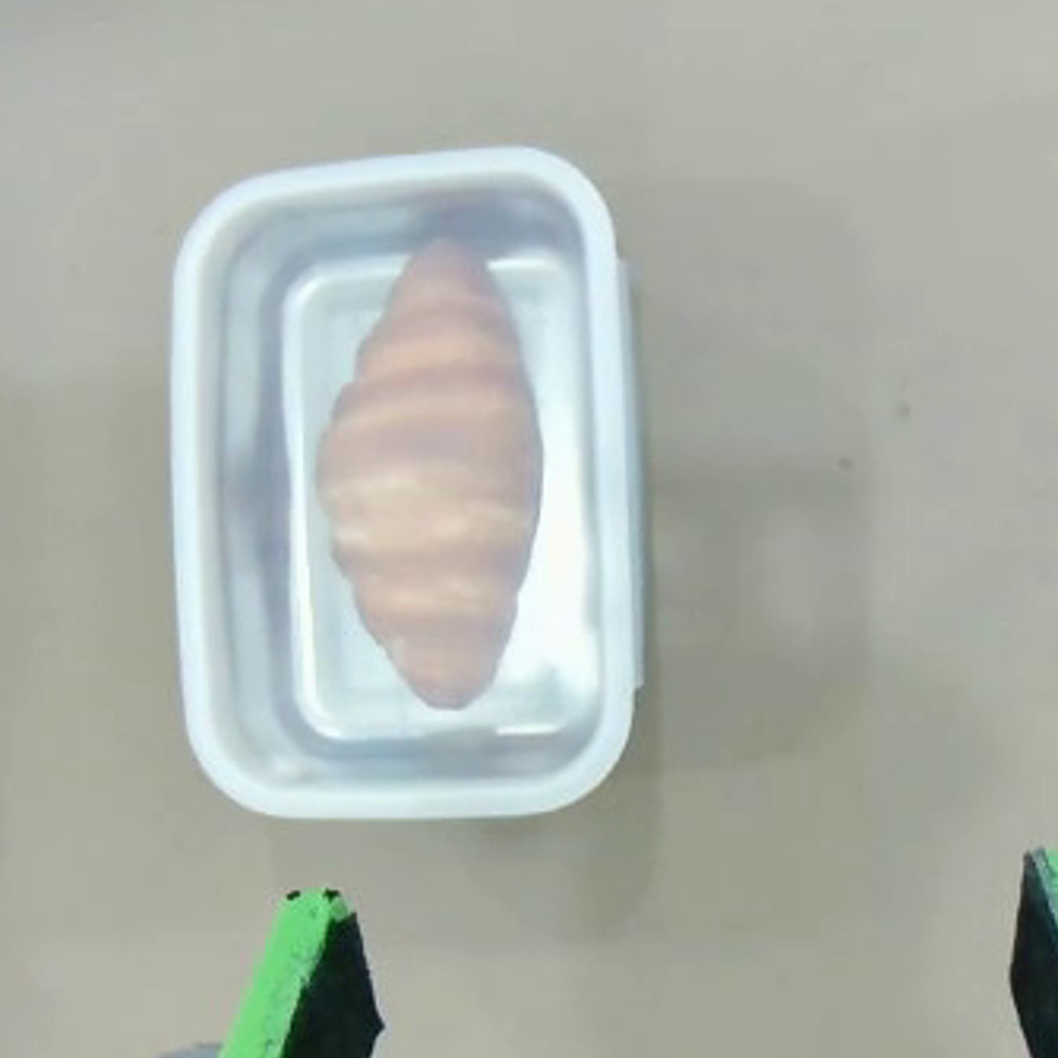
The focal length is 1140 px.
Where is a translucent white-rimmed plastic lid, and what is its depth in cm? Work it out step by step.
Position in the image: (307, 721)
Endpoints: (176, 490), (637, 479)
Size in pixels = sqrt((637 - 176)^2 + (490 - 479)^2) = 461 px
Real size ≈ 15.1 cm
Depth = focal length * real size / size in pixels = 1140 * 15.1 / 461 = 37.3 cm
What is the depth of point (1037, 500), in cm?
36.8
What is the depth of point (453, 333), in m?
0.33
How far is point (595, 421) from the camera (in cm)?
35.5
